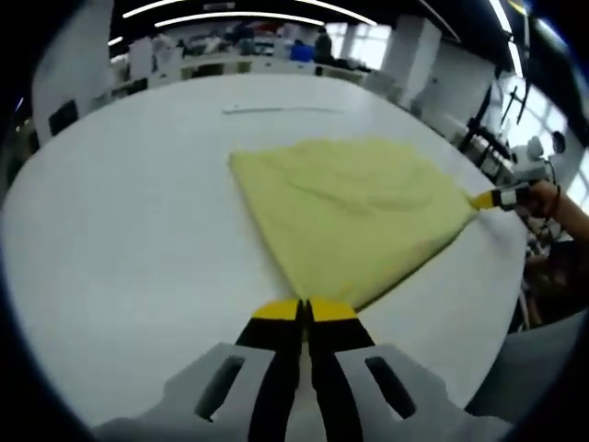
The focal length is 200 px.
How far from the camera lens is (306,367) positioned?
0.10 metres

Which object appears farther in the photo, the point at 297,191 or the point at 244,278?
the point at 297,191

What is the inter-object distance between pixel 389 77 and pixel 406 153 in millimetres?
2503

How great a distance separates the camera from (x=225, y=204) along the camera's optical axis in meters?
0.18

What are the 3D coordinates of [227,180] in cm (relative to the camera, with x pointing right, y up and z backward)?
(-8.2, 4.0, -20.5)

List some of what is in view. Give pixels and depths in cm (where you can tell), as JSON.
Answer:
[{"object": "white table", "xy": [121, 230]}, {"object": "pale yellow garment", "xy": [354, 211], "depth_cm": 18.9}]

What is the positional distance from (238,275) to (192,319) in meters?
0.05

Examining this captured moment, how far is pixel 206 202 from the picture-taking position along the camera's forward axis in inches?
7.08

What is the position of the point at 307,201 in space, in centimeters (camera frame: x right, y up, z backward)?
(0.6, 1.5, -18.8)

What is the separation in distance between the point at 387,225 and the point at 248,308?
149 mm

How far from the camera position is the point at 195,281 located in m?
0.13

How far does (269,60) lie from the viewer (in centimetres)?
166.5

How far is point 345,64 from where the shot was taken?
6.818 ft

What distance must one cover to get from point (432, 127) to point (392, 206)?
475.3 centimetres

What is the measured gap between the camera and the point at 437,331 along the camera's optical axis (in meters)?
0.12

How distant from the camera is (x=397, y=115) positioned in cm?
58.3

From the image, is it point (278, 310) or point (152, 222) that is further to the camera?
point (152, 222)

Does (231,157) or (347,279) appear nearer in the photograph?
(347,279)
